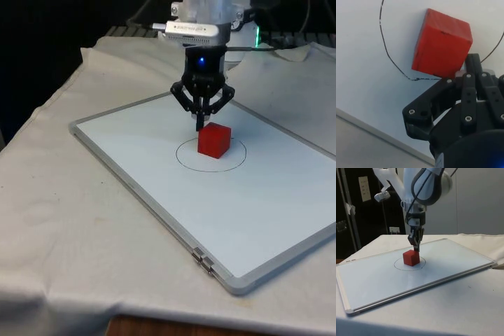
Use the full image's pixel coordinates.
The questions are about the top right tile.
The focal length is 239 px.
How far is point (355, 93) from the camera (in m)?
0.333
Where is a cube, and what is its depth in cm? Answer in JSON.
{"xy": [441, 43], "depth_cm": 22.6}
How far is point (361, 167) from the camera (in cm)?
44.2
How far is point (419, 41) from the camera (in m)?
0.229
